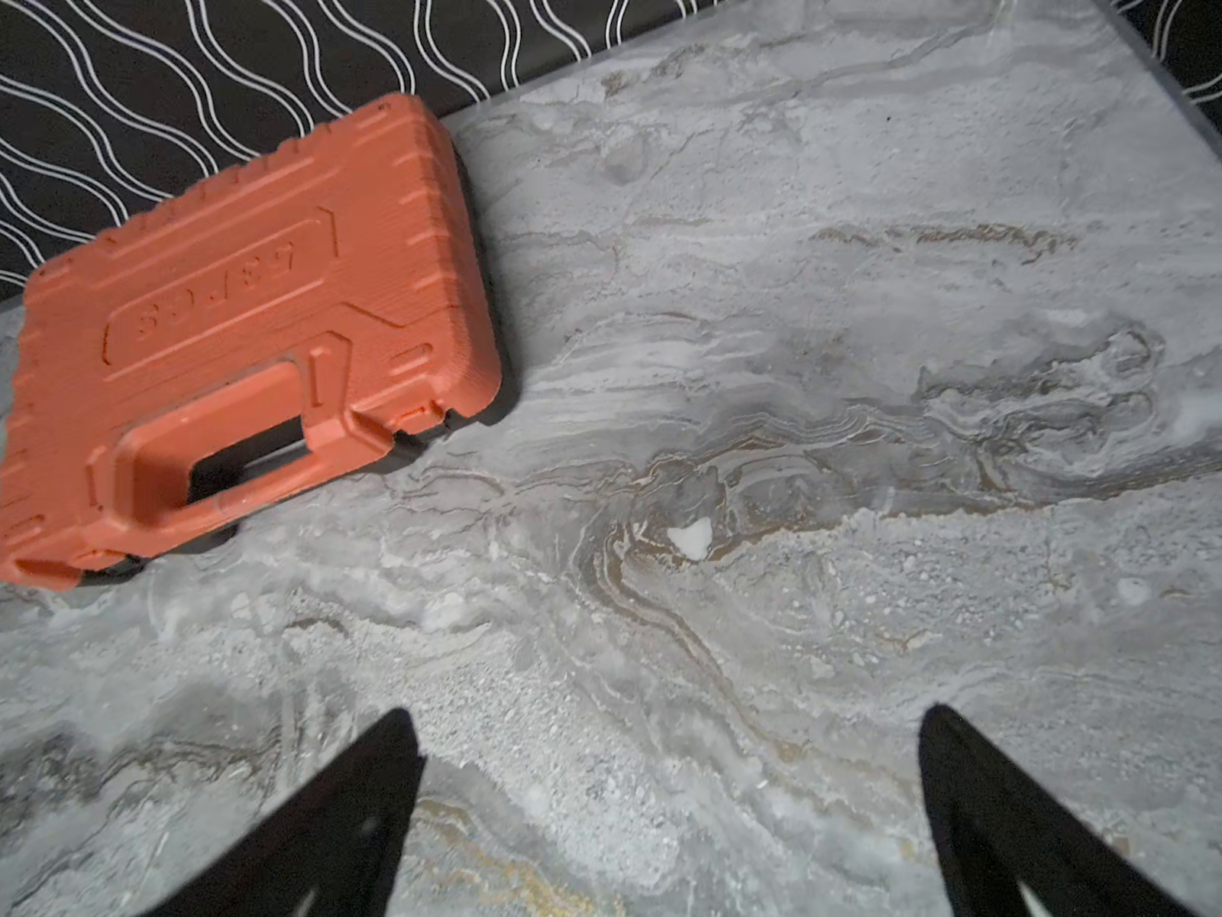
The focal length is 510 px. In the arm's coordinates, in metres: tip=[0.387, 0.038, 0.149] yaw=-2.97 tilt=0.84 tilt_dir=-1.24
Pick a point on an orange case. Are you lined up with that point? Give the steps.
Orange case: at (240, 319)
Going straight down, the gripper lands at: (731, 692)
Error right in the image ≈ -0.241 m
Error up in the image ≈ 0.163 m
Image right, in the arm's axes = (cos(yaw), sin(yaw)) = (cos(-2.97), sin(-2.97)) = (-0.985, -0.171)
Image up, in the arm's axes = (-sin(yaw), cos(yaw)) = (0.171, -0.985)
Move = error right × image right + error up × image up = -0.241 × (-0.985, -0.171) + 0.163 × (0.171, -0.985) = (0.265, -0.119) m
New position = tip + move = (0.387, 0.038) + (0.265, -0.119) = (0.652, -0.081) m
Distance to move = √(0.265² + (-0.119)²) = 0.290 m
Lined up (within 0.02 m)? 0.290 ≥ 0.02, so no
